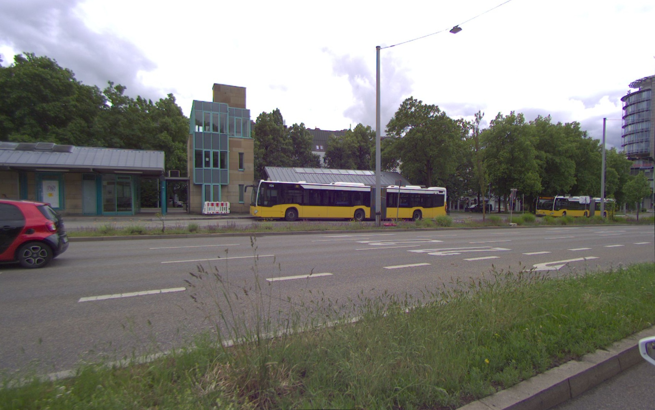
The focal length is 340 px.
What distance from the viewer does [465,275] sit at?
7.05m

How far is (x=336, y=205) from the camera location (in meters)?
27.1

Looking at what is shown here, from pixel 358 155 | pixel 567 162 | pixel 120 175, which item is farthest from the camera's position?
pixel 358 155

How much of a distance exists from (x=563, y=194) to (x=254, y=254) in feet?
185

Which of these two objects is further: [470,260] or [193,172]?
[193,172]

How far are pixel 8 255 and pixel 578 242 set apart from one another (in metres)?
19.0

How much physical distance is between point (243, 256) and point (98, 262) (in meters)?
3.41

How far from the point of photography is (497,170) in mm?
51000

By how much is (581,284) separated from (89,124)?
173 ft

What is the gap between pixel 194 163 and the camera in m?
30.1

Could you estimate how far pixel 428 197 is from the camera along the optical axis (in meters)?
31.6

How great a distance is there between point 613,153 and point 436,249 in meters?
88.9

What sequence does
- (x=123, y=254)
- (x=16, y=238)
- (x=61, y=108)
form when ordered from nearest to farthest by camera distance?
(x=16, y=238)
(x=123, y=254)
(x=61, y=108)

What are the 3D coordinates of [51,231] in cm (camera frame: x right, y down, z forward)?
(-658, 53, 794)

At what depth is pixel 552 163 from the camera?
6014 cm

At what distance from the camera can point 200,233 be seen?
1488 cm

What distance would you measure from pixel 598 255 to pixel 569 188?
61.1 metres

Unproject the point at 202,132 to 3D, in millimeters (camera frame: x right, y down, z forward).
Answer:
(-10190, -5713, 26771)

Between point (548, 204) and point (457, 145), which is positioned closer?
point (457, 145)

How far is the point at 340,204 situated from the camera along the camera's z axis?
27.2m

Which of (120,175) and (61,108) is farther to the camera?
(61,108)

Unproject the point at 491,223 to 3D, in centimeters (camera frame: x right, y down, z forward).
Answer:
(1218, 120, 2526)

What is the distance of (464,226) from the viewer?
78.1 feet
